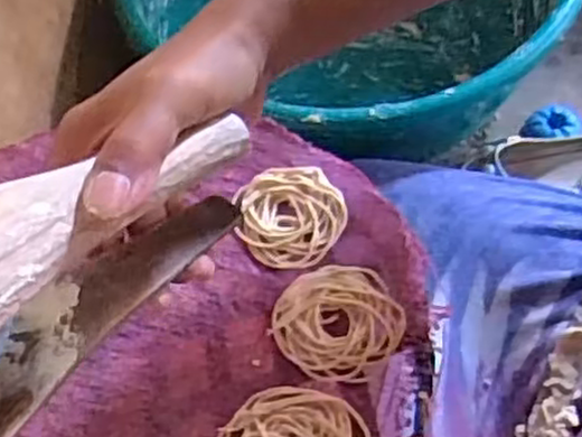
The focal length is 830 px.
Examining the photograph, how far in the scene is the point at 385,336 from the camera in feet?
1.506

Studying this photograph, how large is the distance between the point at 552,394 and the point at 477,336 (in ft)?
0.210

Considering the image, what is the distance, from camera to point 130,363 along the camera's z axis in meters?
0.469

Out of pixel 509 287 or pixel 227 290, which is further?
pixel 509 287

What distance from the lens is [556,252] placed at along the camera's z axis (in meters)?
0.567

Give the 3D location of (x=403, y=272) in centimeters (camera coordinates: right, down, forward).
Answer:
(6.4, 3.1, 47.2)

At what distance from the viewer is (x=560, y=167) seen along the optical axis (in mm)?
773

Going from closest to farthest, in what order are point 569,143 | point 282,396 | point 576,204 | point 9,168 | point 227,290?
1. point 282,396
2. point 227,290
3. point 9,168
4. point 576,204
5. point 569,143

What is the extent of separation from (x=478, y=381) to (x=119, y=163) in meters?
0.348

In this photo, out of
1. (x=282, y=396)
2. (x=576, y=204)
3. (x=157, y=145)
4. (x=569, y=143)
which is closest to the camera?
(x=157, y=145)

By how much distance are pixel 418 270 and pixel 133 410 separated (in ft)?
0.577

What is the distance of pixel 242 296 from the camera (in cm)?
48.7

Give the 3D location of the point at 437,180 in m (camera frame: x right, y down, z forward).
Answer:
(0.114, -0.029, 0.645)

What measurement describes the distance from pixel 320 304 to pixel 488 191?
8.53 inches

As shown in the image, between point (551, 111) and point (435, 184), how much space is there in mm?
226

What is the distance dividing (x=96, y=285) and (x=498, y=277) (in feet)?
1.011

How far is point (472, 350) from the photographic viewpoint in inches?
22.18

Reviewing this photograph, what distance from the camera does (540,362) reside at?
1.786 feet

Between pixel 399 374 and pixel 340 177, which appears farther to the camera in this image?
pixel 340 177

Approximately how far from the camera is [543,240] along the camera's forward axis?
57.5cm

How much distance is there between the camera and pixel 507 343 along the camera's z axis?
555mm

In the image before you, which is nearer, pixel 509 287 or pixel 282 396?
pixel 282 396

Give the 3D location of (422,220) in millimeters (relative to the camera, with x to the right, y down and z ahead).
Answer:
(98, 1, 617)
